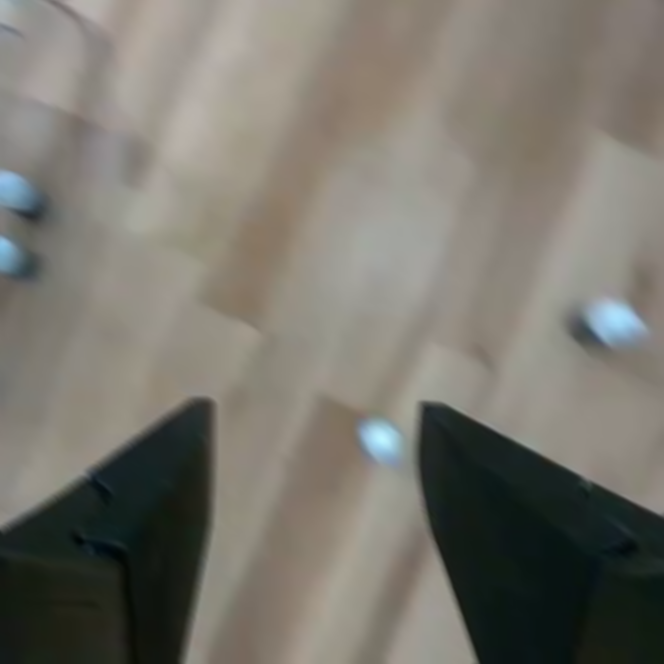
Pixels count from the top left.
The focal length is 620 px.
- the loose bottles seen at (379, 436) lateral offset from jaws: 41 mm right.
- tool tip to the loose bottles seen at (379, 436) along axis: 162 mm.
